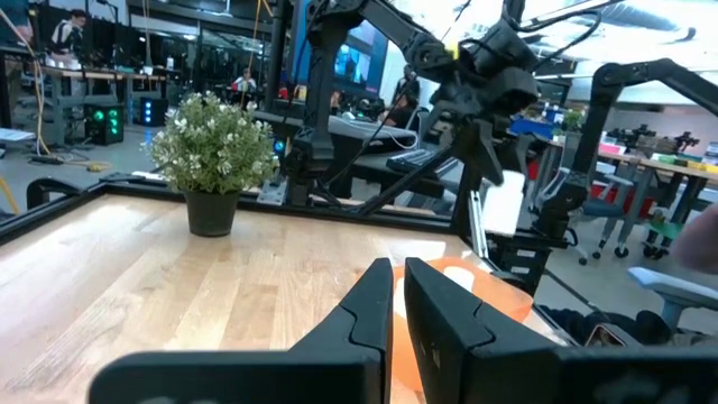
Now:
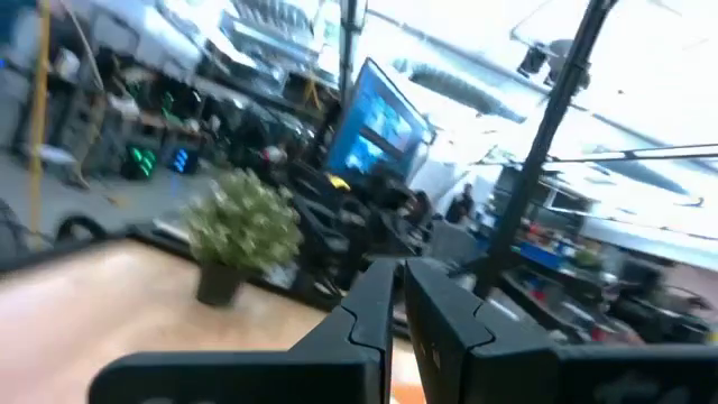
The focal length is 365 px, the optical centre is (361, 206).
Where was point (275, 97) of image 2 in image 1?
[223, 17]
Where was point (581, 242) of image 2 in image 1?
[569, 106]
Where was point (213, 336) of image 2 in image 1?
[216, 262]
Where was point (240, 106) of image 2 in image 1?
[190, 37]
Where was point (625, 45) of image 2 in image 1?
out of view
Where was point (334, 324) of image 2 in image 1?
on the gripper
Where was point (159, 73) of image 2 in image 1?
[88, 17]
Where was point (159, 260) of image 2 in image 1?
[144, 206]
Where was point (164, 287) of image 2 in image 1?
[155, 230]
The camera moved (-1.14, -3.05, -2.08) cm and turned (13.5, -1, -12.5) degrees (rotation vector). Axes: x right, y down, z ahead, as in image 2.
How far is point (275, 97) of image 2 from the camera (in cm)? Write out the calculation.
Match in image 1: (223, 17)
Lens distortion: small
Corrected for the turn = (223, 17) rotated by (-13.5, 1, 12.5) degrees = (274, 95)
Parallax in y = 95 - 97 = -2 px, too small to triangulate
Depth ≈ 429.1 cm
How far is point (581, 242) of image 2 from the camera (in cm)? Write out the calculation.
Match in image 1: (569, 106)
Lens distortion: small
Corrected for the turn = (569, 106) rotated by (-13.5, 1, 12.5) degrees = (580, 240)
Parallax in y = 240 - 242 = -2 px, too small to triangulate
Depth ≈ 318.3 cm
